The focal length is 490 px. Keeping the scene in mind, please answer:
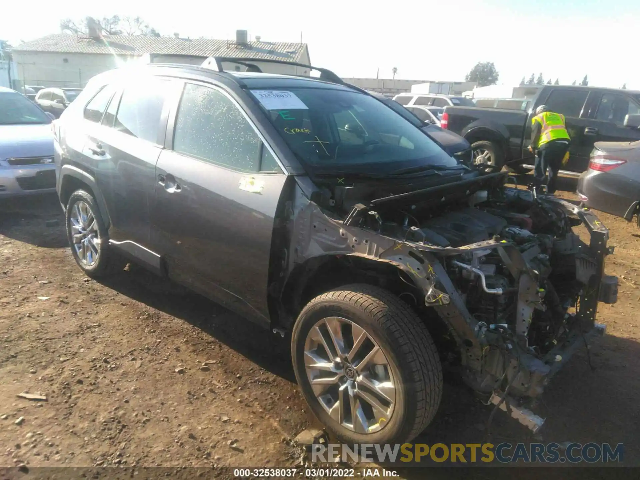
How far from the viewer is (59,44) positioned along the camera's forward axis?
45.3 meters

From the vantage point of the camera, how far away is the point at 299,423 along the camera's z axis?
2.89 m

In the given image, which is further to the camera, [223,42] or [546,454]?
[223,42]

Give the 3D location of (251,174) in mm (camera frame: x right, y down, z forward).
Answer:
(-424, -404, 3020)

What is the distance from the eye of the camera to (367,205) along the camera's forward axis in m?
2.65

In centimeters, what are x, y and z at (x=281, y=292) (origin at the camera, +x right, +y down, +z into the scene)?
(-24, 32, 300)

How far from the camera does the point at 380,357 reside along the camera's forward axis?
2451 mm

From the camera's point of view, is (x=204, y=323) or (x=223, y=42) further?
(x=223, y=42)

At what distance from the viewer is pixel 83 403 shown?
117 inches

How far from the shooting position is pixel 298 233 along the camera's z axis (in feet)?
9.24

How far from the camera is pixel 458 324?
2.34m

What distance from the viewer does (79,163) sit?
14.3 feet

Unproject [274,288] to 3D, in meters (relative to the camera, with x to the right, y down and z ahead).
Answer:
(-0.28, 0.30, 3.00)

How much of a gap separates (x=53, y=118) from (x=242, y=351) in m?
6.77

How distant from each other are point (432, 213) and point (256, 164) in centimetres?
114

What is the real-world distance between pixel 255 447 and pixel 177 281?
1.47 m

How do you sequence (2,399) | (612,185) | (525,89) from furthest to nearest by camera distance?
(525,89), (612,185), (2,399)

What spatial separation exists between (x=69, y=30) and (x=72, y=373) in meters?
70.0

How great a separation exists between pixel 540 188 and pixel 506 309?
1.59 m

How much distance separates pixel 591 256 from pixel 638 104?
7.16 metres

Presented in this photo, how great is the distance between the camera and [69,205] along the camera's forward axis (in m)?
4.73

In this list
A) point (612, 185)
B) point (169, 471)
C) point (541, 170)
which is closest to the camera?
point (169, 471)

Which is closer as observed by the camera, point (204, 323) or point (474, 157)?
point (204, 323)
